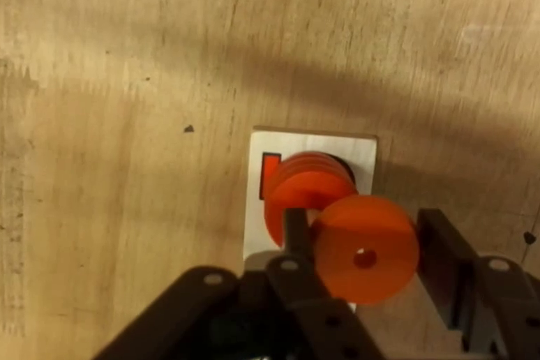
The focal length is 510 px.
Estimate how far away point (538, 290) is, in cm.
12.4
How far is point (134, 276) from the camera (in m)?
0.247
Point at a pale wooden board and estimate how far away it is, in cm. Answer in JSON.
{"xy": [286, 143], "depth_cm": 22.4}
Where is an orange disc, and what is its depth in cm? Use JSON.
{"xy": [363, 230], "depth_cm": 15.7}
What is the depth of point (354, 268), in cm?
16.0
